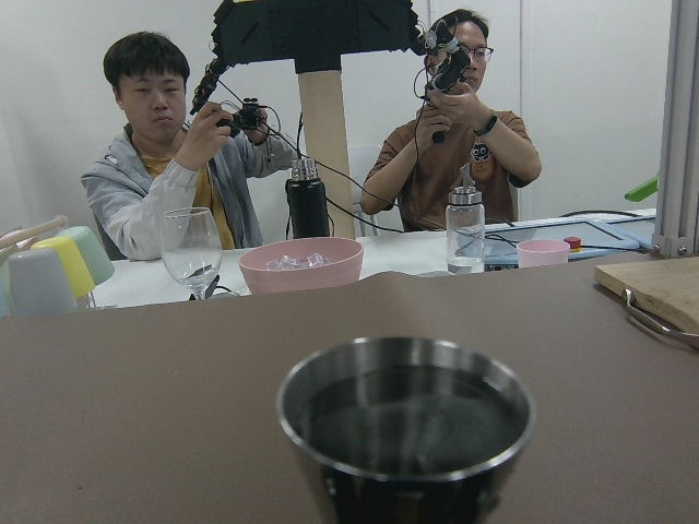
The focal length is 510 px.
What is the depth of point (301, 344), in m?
0.450
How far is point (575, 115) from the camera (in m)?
2.449
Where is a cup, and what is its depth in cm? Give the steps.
Position in the image: (532, 251)
Edge pixels: (518, 254), (569, 249)
Span in pixels = √((569 - 518)² + (254 - 249)²) = 51 px
Physical span ≈ 7.2 cm
Depth = focal length × physical span / span in pixels = 510 × 7.2 / 51 = 72.0 cm
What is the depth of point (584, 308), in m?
0.472
